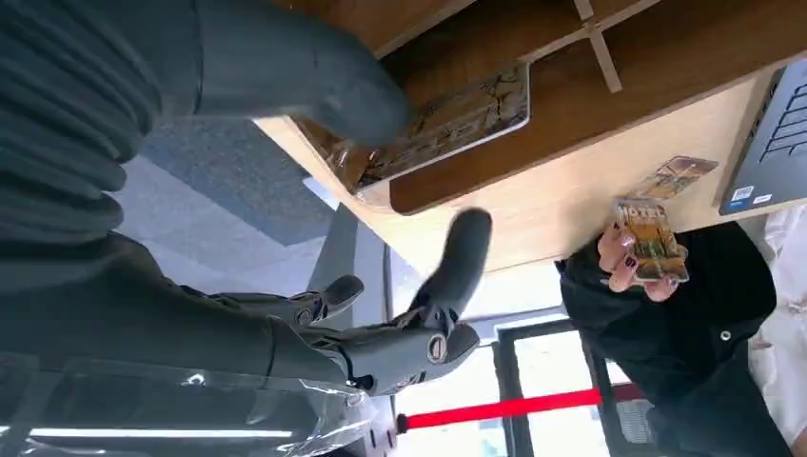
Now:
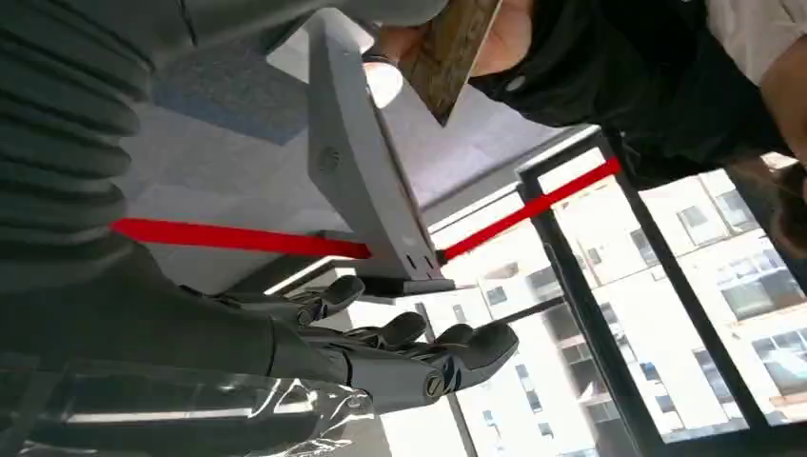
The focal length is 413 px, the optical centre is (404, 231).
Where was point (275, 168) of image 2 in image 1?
[270, 262]
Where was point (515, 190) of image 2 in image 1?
[490, 345]
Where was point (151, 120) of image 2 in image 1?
[174, 192]
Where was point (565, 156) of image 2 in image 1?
[545, 329]
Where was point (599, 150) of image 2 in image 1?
[578, 334]
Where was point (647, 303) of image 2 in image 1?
out of view
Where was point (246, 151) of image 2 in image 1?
[249, 241]
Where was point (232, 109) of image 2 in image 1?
[253, 206]
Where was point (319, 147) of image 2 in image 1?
[322, 281]
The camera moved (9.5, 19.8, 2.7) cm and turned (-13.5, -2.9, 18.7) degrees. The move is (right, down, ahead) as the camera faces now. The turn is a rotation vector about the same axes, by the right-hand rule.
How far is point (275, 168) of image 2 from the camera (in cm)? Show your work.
Same point in image 1: (270, 262)
Lens distortion: small
Without the rotation = (270, 262) rotated by (13.5, 2.9, -18.7) degrees = (294, 204)
Disparity in y = 204 - 168 = 36 px
Pixels from centre = 204 - 231 = -27 px
Depth = (focal length × move down - pixels from centre × move ahead) / disparity = (413 × 19.8 - (-27) × 2.7) / 36 = (8177.4 - (-72.9)) / 36 = 8250.3 / 36 = 229.2 cm
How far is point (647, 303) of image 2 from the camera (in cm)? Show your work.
Same point in image 1: out of view, so can't triangulate
Depth ≈ 306.9 cm
